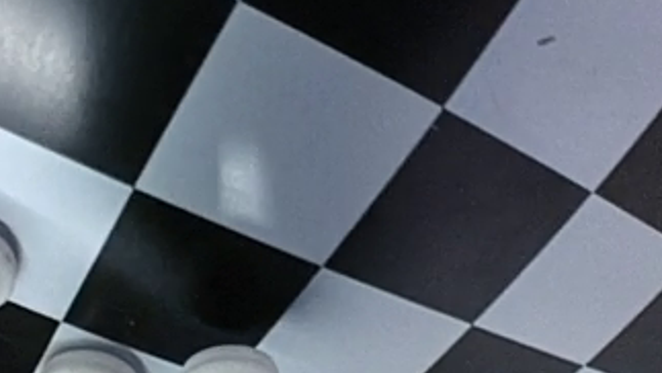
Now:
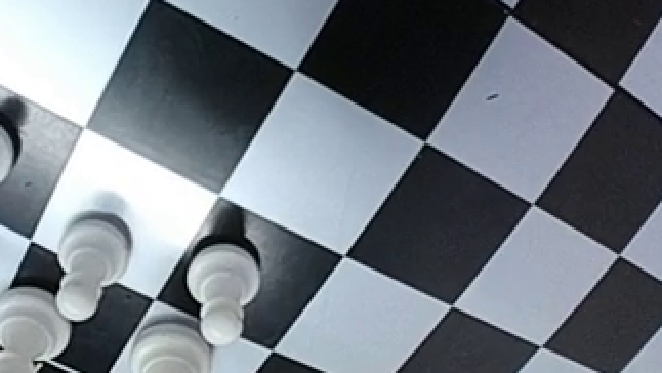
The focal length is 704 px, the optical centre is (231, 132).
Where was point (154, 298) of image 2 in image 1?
[60, 319]
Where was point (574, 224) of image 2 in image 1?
[644, 217]
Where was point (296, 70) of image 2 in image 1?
[239, 0]
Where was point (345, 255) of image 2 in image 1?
[323, 265]
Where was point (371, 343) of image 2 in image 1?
[362, 370]
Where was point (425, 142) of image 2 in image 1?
[443, 107]
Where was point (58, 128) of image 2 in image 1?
out of view
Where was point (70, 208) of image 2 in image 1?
out of view
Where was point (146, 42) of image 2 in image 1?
out of view
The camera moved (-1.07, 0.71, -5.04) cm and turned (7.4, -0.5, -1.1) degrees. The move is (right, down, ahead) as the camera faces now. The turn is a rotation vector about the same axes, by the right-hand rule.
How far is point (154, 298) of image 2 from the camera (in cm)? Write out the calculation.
Same point in image 1: (60, 319)
Lens distortion: too large to triangulate
Depth ≈ 15.9 cm
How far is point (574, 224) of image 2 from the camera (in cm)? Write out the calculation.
Same point in image 1: (644, 217)
Lens distortion: too large to triangulate
Depth ≈ 15.0 cm
